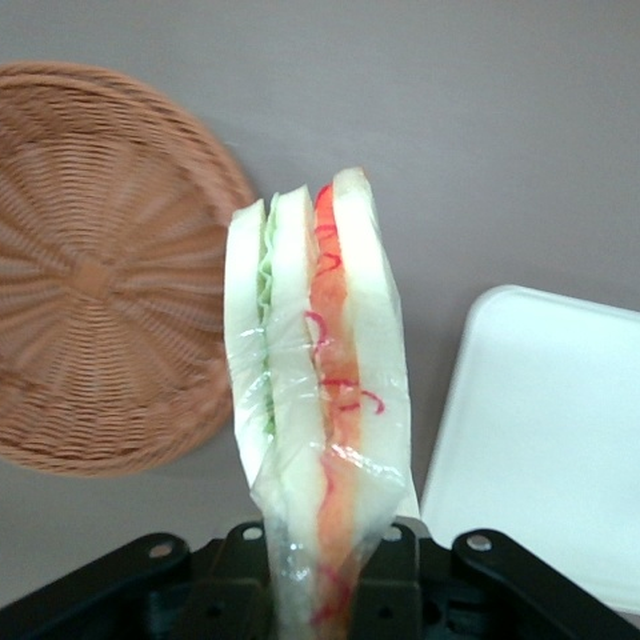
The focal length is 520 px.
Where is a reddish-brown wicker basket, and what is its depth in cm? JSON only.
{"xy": [66, 267], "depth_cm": 40.0}
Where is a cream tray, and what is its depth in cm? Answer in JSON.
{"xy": [618, 454], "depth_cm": 44.9}
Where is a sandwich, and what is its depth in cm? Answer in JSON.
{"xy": [320, 400], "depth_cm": 12.6}
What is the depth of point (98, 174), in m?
0.388
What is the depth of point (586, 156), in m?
0.406
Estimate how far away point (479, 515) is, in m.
0.458
